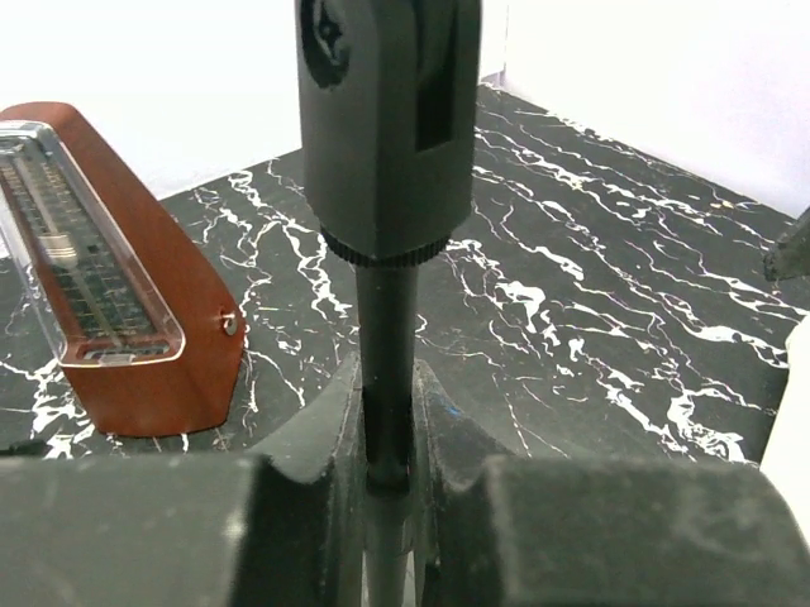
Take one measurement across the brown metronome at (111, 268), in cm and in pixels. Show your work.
Actual span: about 20.9 cm
Edges: (21, 105), (200, 429)
Apparent span = sqrt((200 - 21)^2 + (429 - 105)^2) = 370 px
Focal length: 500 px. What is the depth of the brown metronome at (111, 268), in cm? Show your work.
Depth = focal length * actual span / apparent span = 500 * 20.9 / 370 = 28.2 cm
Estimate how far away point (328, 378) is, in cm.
35.8
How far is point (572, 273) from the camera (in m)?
0.415
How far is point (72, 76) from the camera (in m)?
0.452
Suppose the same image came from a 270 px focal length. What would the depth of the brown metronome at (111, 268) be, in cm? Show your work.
Depth = focal length * actual span / apparent span = 270 * 20.9 / 370 = 15.3 cm
